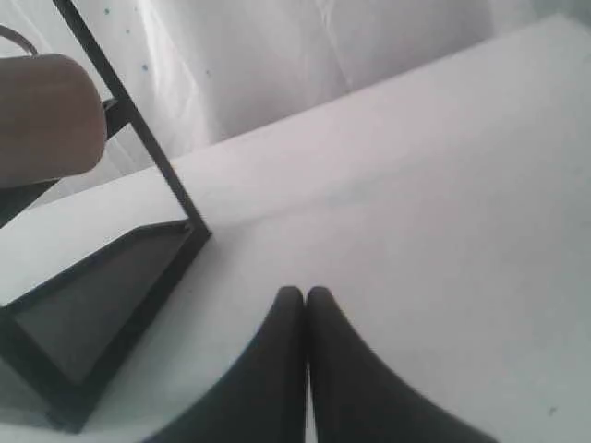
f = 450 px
Between the surface at column 369, row 154 and the surface at column 190, row 382, which is nearer the lens?
Answer: the surface at column 190, row 382
Could you estimate how far the surface at column 400, row 39 is from the camera? Round it.
Answer: 72 centimetres
Tell me how far into the scene the surface at column 274, row 416 sits, measured from the camera. Round it.
Answer: 6 centimetres
